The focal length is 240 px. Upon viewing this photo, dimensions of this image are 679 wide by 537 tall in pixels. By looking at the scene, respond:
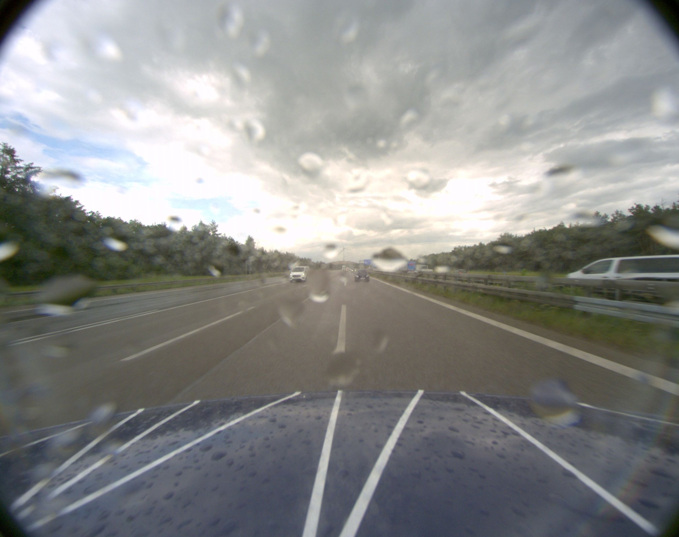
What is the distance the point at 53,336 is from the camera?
669 centimetres

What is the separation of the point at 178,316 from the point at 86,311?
5.61 metres

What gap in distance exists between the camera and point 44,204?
22837mm

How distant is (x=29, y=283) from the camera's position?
2367 cm

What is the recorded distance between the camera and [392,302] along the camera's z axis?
11061 mm

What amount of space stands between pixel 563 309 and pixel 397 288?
12.0 m

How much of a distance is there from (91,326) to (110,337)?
2.35 meters

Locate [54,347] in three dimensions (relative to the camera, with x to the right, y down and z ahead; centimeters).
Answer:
(-686, 182, 571)

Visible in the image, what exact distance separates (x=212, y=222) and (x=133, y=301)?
50.7 m

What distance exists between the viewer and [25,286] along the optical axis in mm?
22450

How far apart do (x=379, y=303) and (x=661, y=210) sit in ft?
206

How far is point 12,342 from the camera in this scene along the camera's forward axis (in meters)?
6.25

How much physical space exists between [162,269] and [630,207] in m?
86.5

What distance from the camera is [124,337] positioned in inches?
251

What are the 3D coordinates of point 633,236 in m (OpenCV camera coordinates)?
(49.06, -5.77, 39.92)

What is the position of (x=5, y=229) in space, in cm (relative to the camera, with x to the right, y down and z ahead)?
(-2914, -362, 2074)

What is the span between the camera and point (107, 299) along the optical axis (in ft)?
54.1

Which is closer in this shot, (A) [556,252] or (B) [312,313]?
(B) [312,313]

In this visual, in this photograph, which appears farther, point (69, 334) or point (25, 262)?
point (25, 262)

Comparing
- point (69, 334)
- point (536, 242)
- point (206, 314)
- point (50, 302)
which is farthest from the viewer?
point (536, 242)

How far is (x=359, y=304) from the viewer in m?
11.0

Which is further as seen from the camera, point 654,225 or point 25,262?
point 654,225

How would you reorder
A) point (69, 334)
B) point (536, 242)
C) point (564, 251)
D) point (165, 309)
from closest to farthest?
1. point (69, 334)
2. point (165, 309)
3. point (564, 251)
4. point (536, 242)
